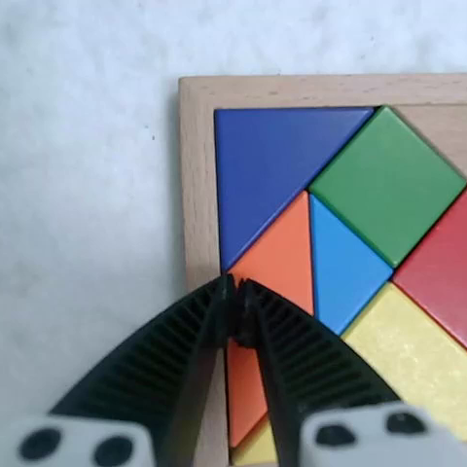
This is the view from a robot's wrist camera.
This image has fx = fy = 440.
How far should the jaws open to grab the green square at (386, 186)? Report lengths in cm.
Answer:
About 3.5 cm.
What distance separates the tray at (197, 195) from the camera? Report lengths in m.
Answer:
About 0.127 m.
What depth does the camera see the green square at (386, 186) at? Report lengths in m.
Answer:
About 0.131 m.
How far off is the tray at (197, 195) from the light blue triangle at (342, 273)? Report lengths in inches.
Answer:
About 1.9 in.
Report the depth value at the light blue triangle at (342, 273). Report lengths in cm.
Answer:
About 12.8 cm.
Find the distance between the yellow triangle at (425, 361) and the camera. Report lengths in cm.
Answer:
About 13.1 cm.
